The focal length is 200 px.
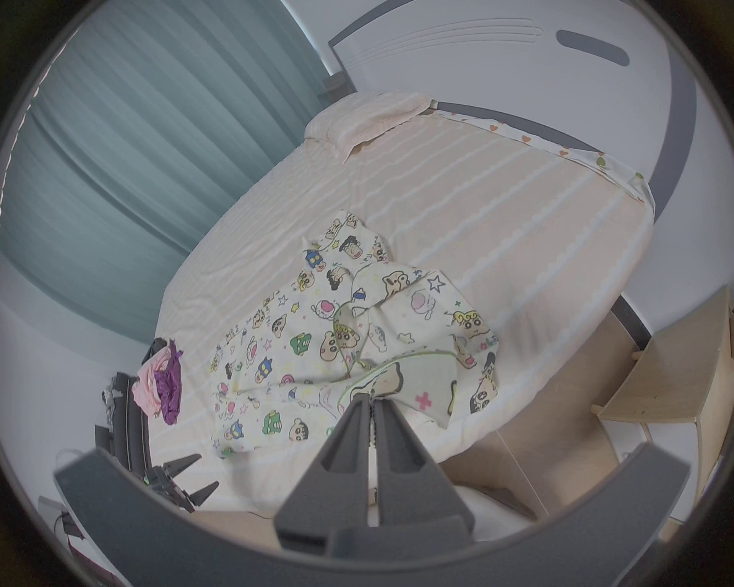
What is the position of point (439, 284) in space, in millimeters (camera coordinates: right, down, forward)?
(105, -14, 273)

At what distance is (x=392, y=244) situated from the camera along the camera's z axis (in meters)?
0.352

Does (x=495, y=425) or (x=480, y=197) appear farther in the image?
(x=480, y=197)

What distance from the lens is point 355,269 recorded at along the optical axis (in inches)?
14.03

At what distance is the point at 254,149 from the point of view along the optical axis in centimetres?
109.9

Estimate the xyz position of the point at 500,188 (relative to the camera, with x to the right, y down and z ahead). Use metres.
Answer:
(0.262, -0.204, 0.312)

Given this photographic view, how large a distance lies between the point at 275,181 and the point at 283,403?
3.155 ft

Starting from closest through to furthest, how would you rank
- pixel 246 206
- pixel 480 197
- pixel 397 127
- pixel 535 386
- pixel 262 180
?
1. pixel 535 386
2. pixel 480 197
3. pixel 397 127
4. pixel 246 206
5. pixel 262 180

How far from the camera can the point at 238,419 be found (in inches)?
12.57

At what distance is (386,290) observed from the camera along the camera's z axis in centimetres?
29.0

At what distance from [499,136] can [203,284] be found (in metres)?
1.168

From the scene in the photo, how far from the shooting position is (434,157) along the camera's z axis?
429 millimetres

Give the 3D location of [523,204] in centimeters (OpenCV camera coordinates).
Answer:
(28.4, -16.1, 28.0)

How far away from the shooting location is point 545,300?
214 mm

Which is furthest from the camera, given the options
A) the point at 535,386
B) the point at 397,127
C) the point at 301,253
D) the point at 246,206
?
the point at 246,206

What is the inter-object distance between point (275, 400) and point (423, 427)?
0.254 metres

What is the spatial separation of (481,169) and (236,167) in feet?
5.128

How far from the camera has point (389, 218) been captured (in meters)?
0.386

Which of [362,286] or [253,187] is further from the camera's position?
[253,187]

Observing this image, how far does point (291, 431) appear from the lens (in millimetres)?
266

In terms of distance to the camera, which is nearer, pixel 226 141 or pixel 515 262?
pixel 515 262

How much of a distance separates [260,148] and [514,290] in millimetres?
1671

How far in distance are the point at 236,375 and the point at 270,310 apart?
17.1cm
